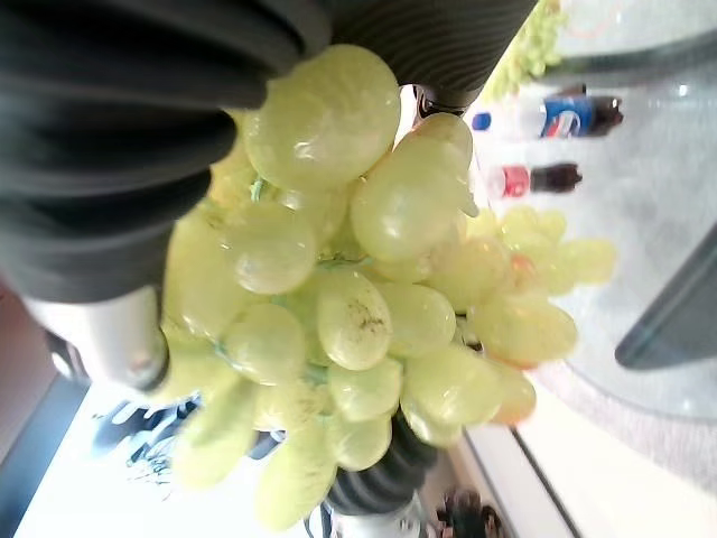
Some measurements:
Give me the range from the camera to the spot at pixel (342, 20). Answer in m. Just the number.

0.067

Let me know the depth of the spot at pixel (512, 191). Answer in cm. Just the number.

58.5

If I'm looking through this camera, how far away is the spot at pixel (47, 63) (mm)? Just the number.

40

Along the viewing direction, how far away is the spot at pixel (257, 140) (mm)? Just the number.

80

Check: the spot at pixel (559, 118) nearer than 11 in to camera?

no

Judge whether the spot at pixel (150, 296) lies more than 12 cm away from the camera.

no

